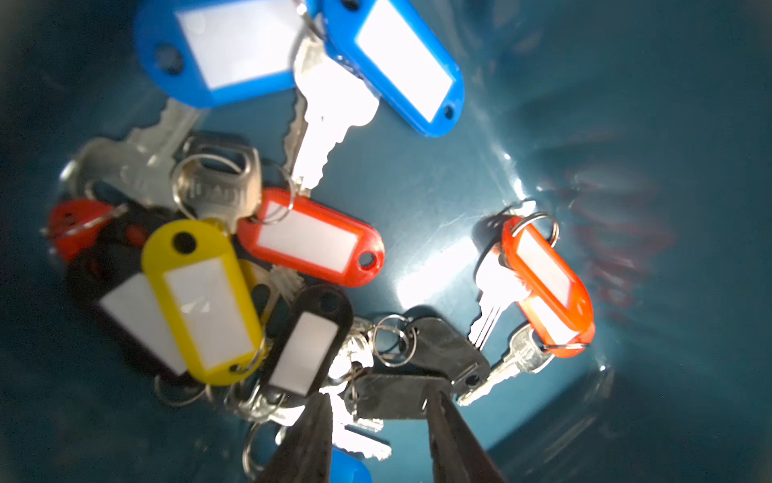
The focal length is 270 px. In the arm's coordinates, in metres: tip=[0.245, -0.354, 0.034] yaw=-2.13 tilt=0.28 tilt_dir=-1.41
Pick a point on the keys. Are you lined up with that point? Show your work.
Keys: at (209, 301)
Going straight down, the gripper lands at: (374, 375)
Offset right in the image ≈ -0.051 m
Offset up in the image ≈ 0.040 m
Image right, in the arm's axes = (cos(yaw), sin(yaw)) = (cos(-2.13), sin(-2.13)) = (-0.531, -0.848)
Image up, in the arm's axes = (-sin(yaw), cos(yaw)) = (0.848, -0.531)
Move = offset right · image right + offset up · image up = -0.051 · (-0.531, -0.848) + 0.040 · (0.848, -0.531) = (0.061, 0.022) m
Target = tip + move = (0.245, -0.354) + (0.061, 0.022) = (0.306, -0.332) m
Distance to move = √(0.061² + 0.022²) = 0.065 m
Lined up (within 0.02 m)? 0.065 ≥ 0.02, so no
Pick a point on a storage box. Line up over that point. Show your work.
Storage box: at (438, 188)
Going straight down, the gripper lands at: (374, 375)
Offset right in the image ≈ 0.023 m
Offset up in the image ≈ 0.069 m
Image right, in the arm's axes = (cos(yaw), sin(yaw)) = (cos(-2.13), sin(-2.13)) = (-0.531, -0.848)
Image up, in the arm's axes = (-sin(yaw), cos(yaw)) = (0.848, -0.531)
Move = offset right · image right + offset up · image up = 0.023 · (-0.531, -0.848) + 0.069 · (0.848, -0.531) = (0.046, -0.056) m
Target = tip + move = (0.245, -0.354) + (0.046, -0.056) = (0.291, -0.410) m
Distance to move = √(0.046² + (-0.056)²) = 0.072 m
Already lined up (within 0.02 m)? 0.072 ≥ 0.02, so no
